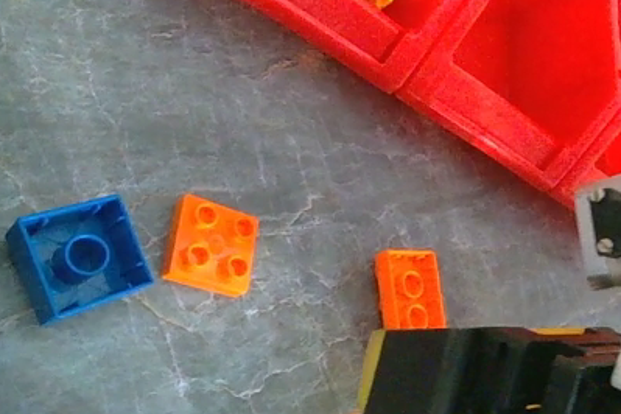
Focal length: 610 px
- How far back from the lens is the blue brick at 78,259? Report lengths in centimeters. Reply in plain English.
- Its depth is about 19.3 centimetres.
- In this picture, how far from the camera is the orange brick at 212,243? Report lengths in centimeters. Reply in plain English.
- Estimated at 23.0 centimetres.
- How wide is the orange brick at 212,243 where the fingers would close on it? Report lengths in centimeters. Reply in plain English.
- About 3.2 centimetres, judging by the image.
